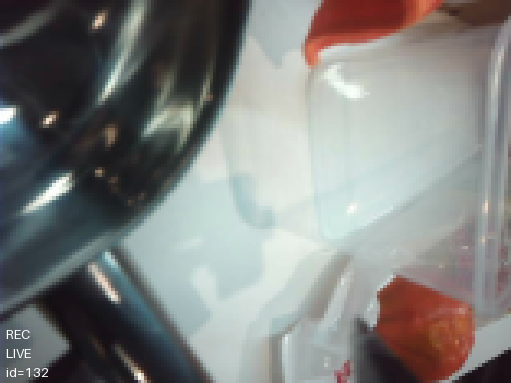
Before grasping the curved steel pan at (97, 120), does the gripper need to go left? Yep
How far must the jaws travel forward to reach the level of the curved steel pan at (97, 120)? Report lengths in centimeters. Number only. 7.1
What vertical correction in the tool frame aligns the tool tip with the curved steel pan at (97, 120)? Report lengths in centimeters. 3.6 up
